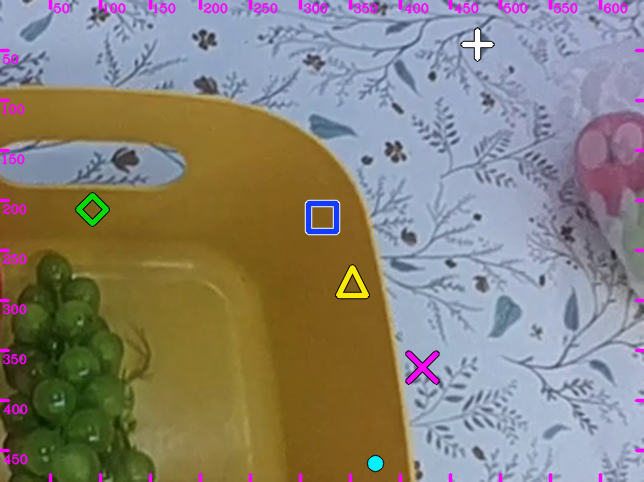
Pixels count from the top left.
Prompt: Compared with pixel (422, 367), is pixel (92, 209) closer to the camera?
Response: Yes.

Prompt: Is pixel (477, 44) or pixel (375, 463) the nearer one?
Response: pixel (375, 463)

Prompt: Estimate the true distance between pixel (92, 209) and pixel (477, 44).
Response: Just about 34.6 cm.

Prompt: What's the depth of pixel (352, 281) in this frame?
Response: Maybe 24.8 cm.

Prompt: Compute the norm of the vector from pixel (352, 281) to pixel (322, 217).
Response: 3.0 cm

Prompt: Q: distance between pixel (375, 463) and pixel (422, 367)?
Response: Around 14.1 cm.

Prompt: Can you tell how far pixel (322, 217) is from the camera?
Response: About 26.1 cm.

